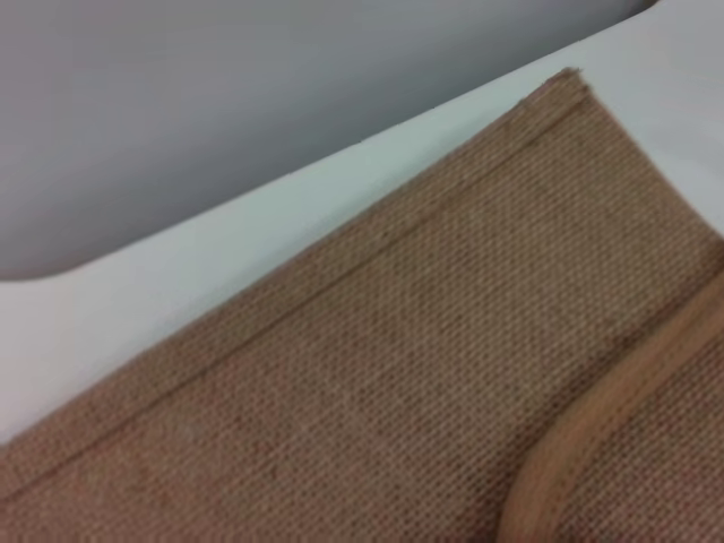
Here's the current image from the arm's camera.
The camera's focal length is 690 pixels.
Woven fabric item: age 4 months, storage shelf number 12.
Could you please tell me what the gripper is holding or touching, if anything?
No gripper fingers can be made out in this view, so I can't see it holding or touching anything.
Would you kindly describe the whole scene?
A close view shows a brown, coarsely woven fabric item with a seam along its upper edge and a tan strap curving across the lower right. It lies against a smooth white surface, with a plain grey area beyond it at the upper left. The picture is slightly blurry.
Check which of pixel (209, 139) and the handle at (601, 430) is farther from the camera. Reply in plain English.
Pixel (209, 139) is the farther one.
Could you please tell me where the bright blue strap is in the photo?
The strap is tan, not blue; it's at the lower right.
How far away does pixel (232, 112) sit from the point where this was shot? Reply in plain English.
Approximately 29cm.
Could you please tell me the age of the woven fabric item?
4 months
